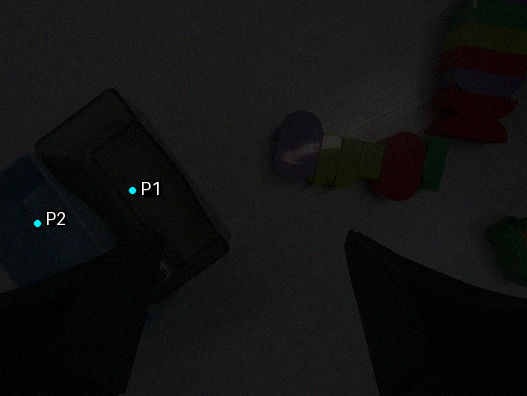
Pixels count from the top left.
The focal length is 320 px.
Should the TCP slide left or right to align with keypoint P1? left
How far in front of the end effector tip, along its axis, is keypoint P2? 0.103 meters
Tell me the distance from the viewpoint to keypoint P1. 0.318 meters
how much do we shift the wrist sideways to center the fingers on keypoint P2 left by 0.217 meters
